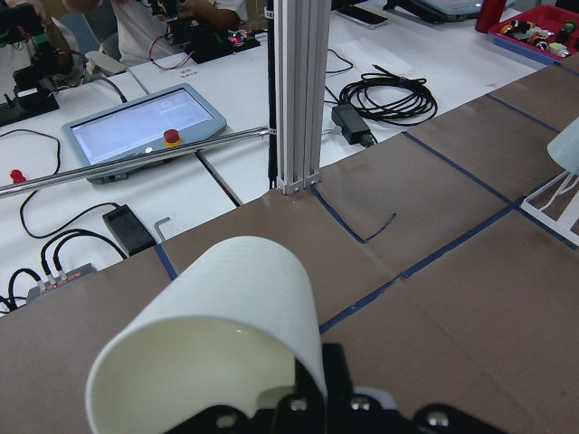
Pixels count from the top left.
nearer of pixel [11, 63] and pixel [544, 264]	Pixel [544, 264]
distance between pixel [225, 353] and pixel [193, 215]	569 mm
pixel [304, 221] distance from viewpoint	624 mm
d(pixel [407, 284], pixel [11, 63])	1036 mm
closer one (pixel [402, 316], pixel [225, 353])	Pixel [225, 353]
pixel [402, 316] / pixel [544, 264] distance	224 mm
which nearer pixel [193, 215] vs pixel [407, 284]	Pixel [407, 284]
